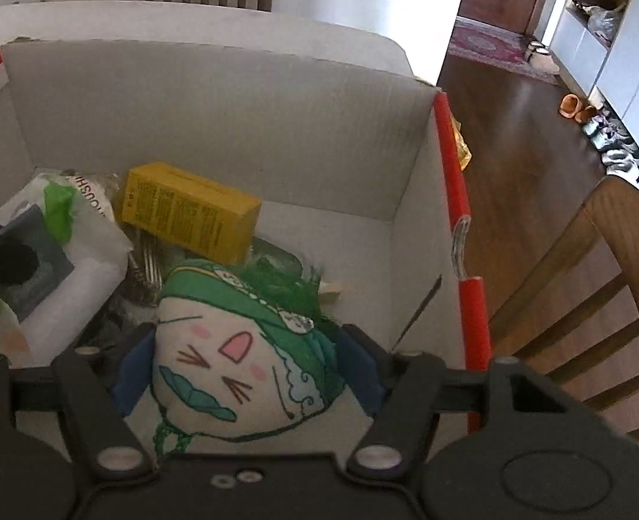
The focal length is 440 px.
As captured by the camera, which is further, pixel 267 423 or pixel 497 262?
pixel 497 262

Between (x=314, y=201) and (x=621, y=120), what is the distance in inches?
89.65

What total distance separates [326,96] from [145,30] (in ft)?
1.105

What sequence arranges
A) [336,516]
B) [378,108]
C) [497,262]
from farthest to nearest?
[497,262] > [378,108] > [336,516]

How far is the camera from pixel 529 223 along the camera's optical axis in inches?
57.69

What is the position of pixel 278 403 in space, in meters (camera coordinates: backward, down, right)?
(-0.123, 0.042, -0.011)

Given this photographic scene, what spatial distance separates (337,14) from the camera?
3.671 ft

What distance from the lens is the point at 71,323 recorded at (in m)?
0.177

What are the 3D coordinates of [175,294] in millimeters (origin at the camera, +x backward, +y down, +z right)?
(-132, 11, -45)

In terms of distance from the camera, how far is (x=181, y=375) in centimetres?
11.6

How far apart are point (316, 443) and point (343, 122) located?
173 mm

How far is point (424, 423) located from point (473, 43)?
271.2 centimetres

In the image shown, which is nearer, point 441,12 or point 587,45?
point 441,12

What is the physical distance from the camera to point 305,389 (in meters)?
0.128

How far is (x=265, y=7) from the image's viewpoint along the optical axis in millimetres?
1011

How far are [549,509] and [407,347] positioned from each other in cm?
15.9

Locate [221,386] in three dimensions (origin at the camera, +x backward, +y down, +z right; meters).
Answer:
(-0.118, 0.036, -0.027)

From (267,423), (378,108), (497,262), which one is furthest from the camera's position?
(497,262)

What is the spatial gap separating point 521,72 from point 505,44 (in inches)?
11.33

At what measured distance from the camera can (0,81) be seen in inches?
8.12

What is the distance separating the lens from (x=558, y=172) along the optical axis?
170.1 centimetres

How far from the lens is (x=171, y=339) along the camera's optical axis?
121 mm

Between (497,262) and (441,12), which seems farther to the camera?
(497,262)
